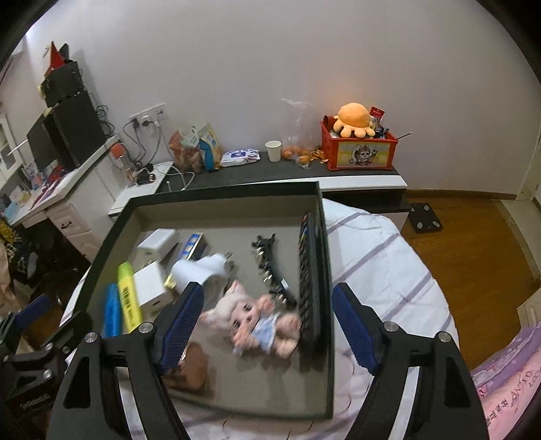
<question>Depth of the doll @ 252,320 from the viewer? A rough figure will do.</question>
<answer>6 in.</answer>
<question>how far past the black remote @ 309,271 is the orange plush @ 354,117, depth-wise
A rough figure will do.</question>
<answer>22 in.</answer>
<question>Can you tell how far the paper cup @ 273,151 is from the camera? A rough figure will do.</question>
<answer>37 in.</answer>
